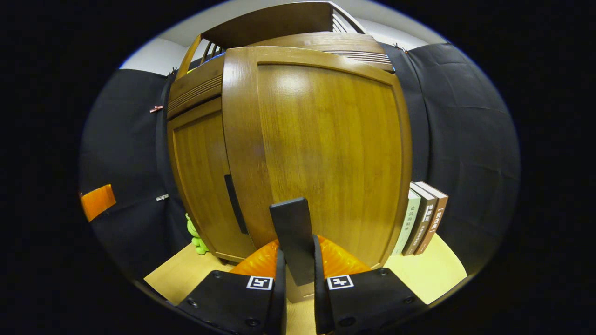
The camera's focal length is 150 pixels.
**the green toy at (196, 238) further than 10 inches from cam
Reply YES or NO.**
YES

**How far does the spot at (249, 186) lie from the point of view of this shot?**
5.0 inches

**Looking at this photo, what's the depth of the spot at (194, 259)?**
16.5 inches

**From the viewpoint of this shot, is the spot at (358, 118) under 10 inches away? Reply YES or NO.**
YES

